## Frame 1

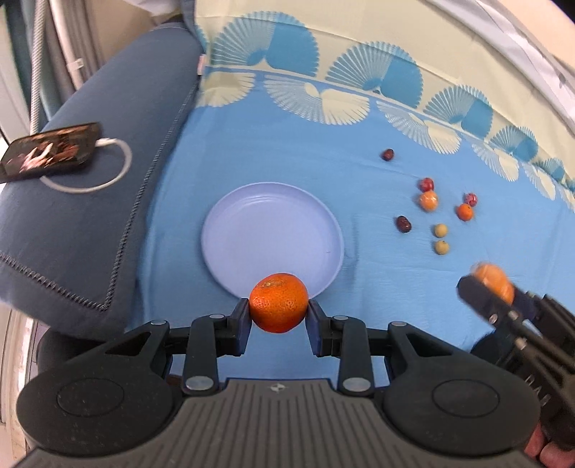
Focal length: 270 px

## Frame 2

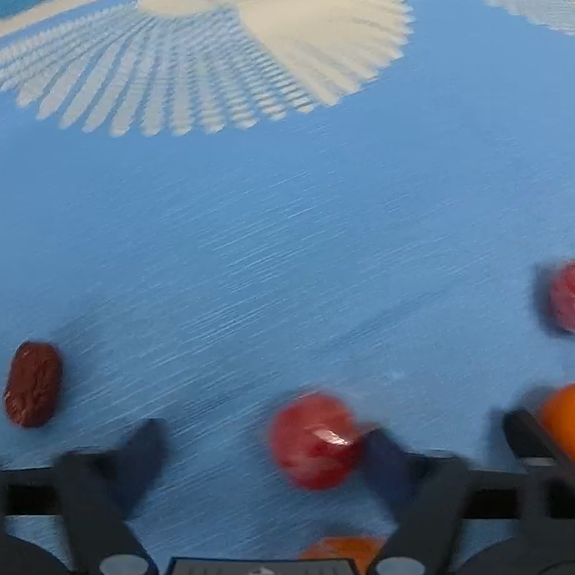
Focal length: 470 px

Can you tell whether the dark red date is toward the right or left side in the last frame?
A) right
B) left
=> B
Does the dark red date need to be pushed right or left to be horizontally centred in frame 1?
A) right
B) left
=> B
